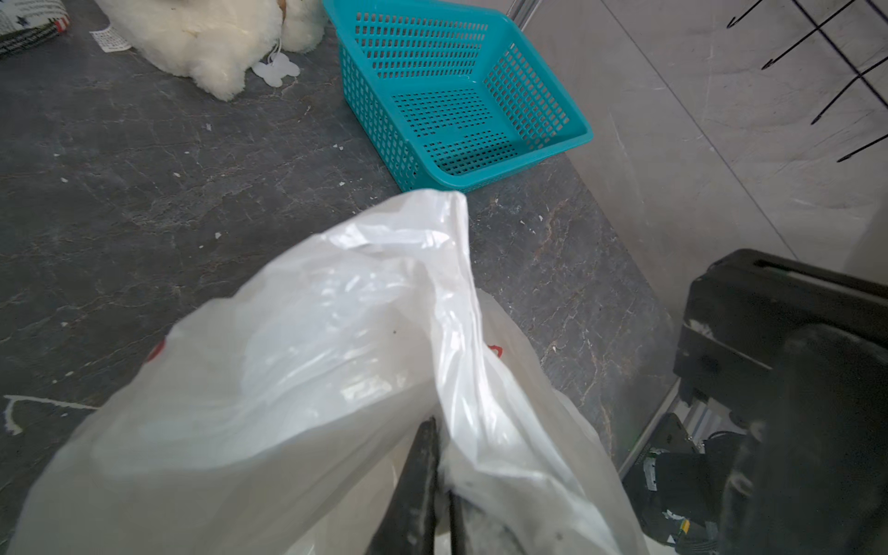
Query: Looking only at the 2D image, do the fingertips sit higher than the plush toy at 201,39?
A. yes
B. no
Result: B
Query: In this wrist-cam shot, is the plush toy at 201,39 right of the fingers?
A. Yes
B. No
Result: B
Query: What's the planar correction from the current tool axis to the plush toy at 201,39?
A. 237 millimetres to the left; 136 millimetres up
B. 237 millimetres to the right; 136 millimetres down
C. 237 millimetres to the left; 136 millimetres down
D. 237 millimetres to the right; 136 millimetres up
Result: A
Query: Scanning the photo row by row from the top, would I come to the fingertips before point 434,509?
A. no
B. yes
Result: B
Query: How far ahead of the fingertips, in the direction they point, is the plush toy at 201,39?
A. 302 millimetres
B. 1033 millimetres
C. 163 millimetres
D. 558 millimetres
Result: A
